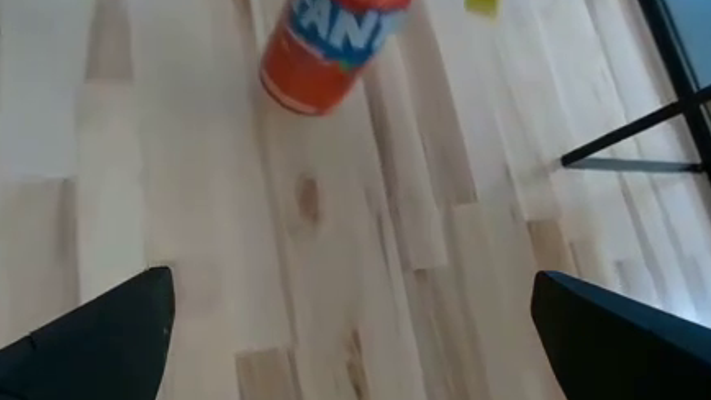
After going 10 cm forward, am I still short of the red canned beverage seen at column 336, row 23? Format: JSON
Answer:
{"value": true}
